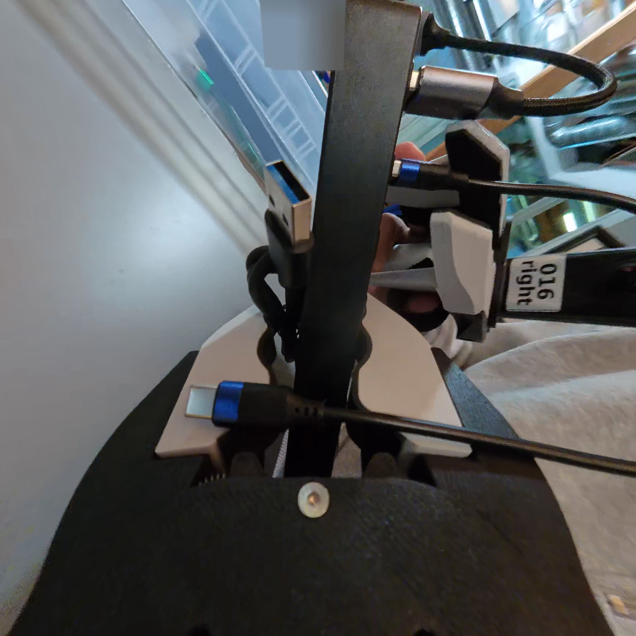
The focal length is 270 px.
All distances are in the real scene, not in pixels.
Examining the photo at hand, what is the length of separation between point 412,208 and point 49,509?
19.7cm

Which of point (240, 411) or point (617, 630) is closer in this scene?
point (240, 411)

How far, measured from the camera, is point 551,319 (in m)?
0.17

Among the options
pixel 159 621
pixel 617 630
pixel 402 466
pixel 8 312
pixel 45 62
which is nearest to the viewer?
pixel 159 621

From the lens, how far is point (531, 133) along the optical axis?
3.36m

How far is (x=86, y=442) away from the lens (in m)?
0.10

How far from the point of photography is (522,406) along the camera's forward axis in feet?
0.72

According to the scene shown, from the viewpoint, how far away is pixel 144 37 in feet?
0.83

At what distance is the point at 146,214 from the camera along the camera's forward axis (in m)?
0.17

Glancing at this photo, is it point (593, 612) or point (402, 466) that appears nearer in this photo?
point (593, 612)

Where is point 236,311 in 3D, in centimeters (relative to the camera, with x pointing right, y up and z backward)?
(-5.9, 0.5, -19.2)

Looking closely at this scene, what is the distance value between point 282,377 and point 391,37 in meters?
0.18

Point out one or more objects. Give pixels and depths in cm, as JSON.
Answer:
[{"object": "blue-ringed plug", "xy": [409, 172], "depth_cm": 9.0}, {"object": "loose USB-A plug", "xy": [289, 203], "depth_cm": 6.9}, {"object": "grey braided plug", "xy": [450, 89], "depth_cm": 8.2}, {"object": "dark flat USB hub", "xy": [364, 172], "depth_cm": 7.9}]

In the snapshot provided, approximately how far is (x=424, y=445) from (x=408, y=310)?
0.350 feet

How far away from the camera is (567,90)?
2744 millimetres

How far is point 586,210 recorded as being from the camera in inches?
123.70

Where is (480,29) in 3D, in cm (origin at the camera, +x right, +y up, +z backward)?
(232.8, 412.8, -381.5)

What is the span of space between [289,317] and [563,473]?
224 millimetres
